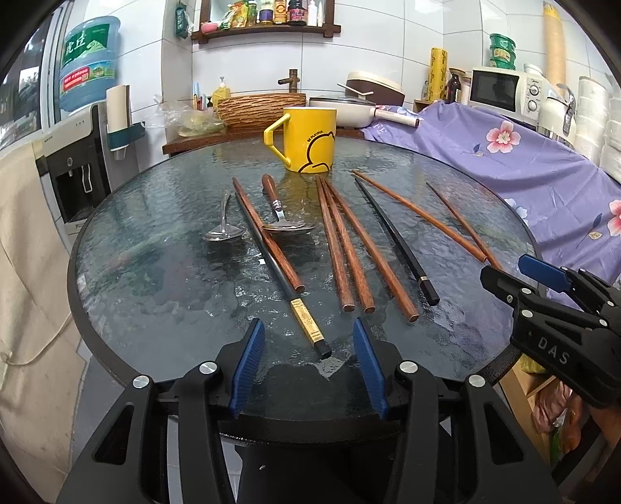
Find the depth of the table at <155, 271>.
Options: 35 cm | 4 cm | 8 cm | 17 cm
17 cm
Depth of the brown stick at <268, 237> from the viewer?
Options: 13 cm | 20 cm | 47 cm | 31 cm
20 cm
how about the black chopstick at <287, 287>, is it farther than 7 cm from the camera
Options: Yes | No
Yes
Straight-line distance, the table at <155, 271> to point <135, 165>?
Options: 57 cm | 34 cm | 20 cm | 97 cm
97 cm
Camera distance of point <294, 169>?
Options: 36 cm | 22 cm
36 cm
Measured from the camera, is point <268, 414> farther than point <368, 241>?
Options: Yes | No
No
Distance of the black chopstick at <287, 287> relative to the brown stick at <268, 237>?
Options: 6 cm | 13 cm | 9 cm
6 cm
